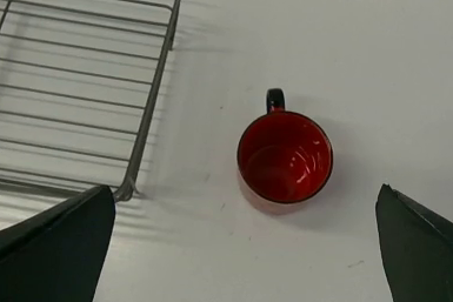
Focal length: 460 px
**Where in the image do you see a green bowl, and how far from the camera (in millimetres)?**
This image doesn't seem to have a green bowl in it.

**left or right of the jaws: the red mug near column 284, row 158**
The answer is right.

